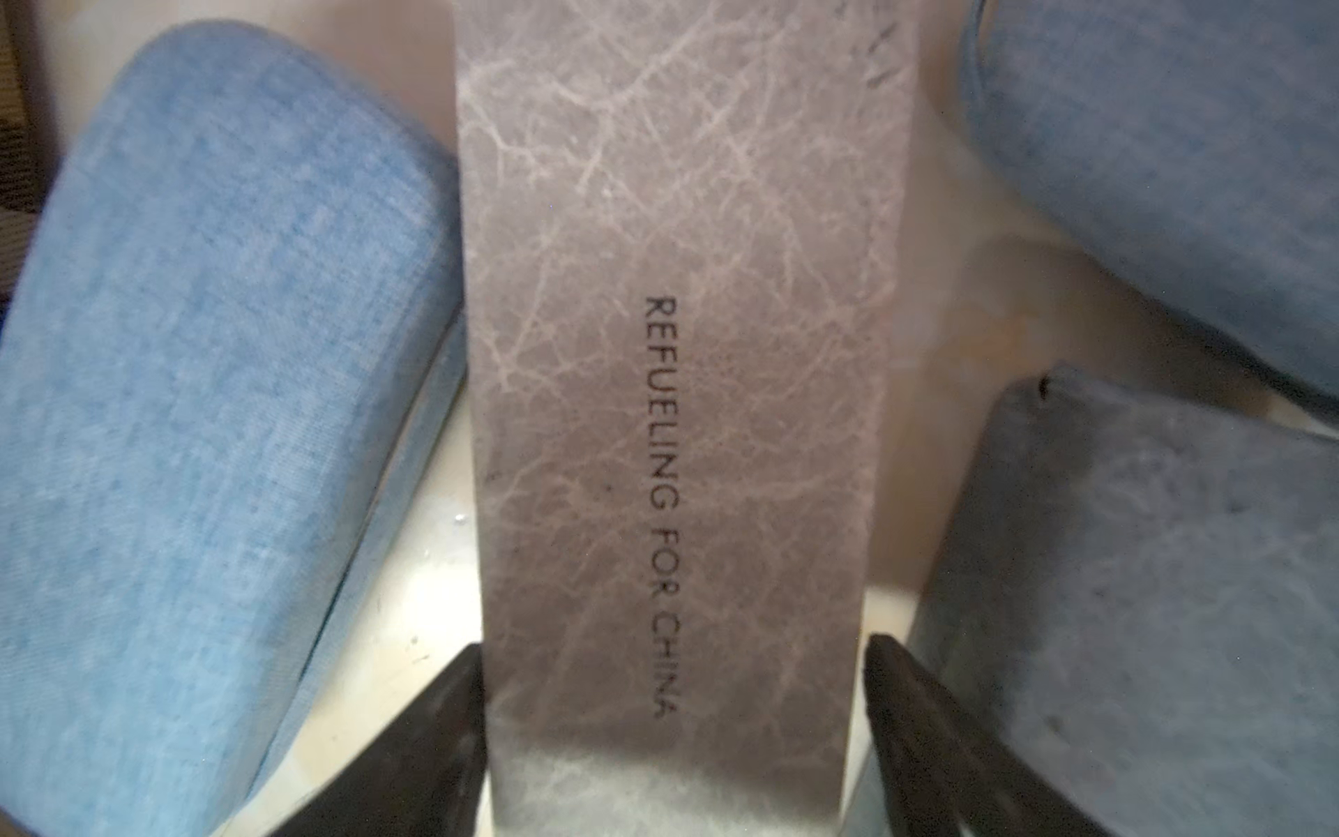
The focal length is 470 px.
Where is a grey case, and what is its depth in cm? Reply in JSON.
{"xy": [674, 291], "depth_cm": 7.1}
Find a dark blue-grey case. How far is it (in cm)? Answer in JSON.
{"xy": [1125, 615], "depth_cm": 8.4}
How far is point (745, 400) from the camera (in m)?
0.073
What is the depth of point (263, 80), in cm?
7.4
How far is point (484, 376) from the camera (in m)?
0.074
